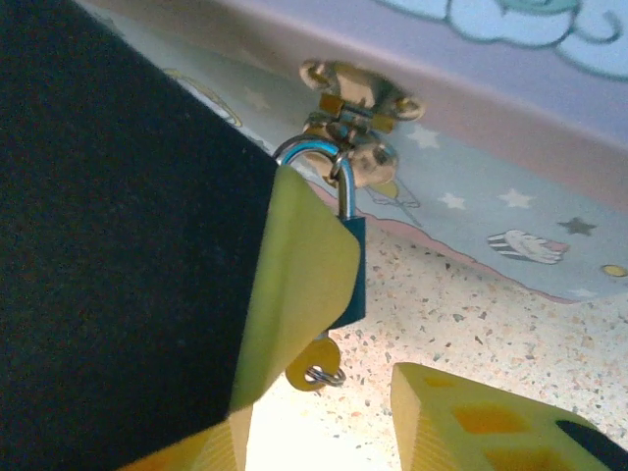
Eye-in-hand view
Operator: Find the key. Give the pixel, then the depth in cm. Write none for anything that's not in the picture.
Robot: (x=306, y=373), 9.4 centimeters
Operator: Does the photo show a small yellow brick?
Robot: No.
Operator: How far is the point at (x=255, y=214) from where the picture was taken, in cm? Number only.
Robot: 5.1
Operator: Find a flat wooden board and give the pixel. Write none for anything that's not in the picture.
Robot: none
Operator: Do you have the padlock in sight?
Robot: Yes.
